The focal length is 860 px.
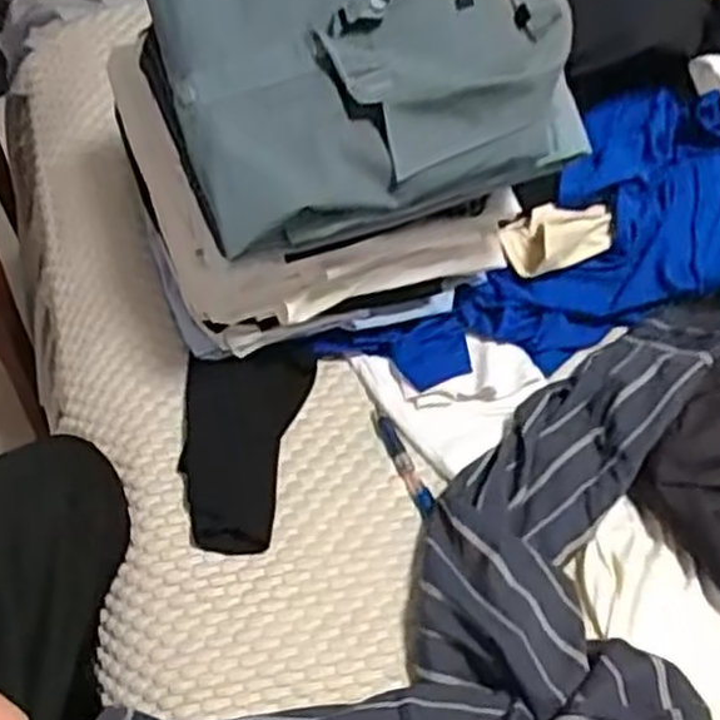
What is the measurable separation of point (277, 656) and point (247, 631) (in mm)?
32

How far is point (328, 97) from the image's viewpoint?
0.705 m

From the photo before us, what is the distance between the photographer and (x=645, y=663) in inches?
24.96

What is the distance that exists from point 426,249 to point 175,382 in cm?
24.3

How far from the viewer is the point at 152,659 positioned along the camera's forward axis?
652 mm

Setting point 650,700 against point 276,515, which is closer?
point 650,700

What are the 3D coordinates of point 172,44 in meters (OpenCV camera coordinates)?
(-0.149, -0.234, 0.710)

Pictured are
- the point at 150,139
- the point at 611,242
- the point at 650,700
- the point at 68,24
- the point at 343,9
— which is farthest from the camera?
the point at 68,24

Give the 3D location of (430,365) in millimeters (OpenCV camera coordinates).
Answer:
(59, 10, 839)

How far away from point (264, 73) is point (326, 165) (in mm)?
89

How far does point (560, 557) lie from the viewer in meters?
0.730

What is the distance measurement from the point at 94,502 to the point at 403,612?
0.267 m

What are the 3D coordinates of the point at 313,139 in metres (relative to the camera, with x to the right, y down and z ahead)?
(-0.040, -0.155, 0.688)

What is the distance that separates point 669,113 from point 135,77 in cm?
52.1

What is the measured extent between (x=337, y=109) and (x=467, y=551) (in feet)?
1.145

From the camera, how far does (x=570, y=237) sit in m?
0.863

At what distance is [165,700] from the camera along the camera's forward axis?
630 mm

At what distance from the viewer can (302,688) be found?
2.121ft

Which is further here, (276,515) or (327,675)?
(276,515)

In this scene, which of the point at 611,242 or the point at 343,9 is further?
the point at 611,242

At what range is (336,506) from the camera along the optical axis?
2.454ft

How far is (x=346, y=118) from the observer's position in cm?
69.8

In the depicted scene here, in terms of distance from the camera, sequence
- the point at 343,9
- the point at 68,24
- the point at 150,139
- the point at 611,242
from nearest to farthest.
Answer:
1. the point at 343,9
2. the point at 150,139
3. the point at 611,242
4. the point at 68,24
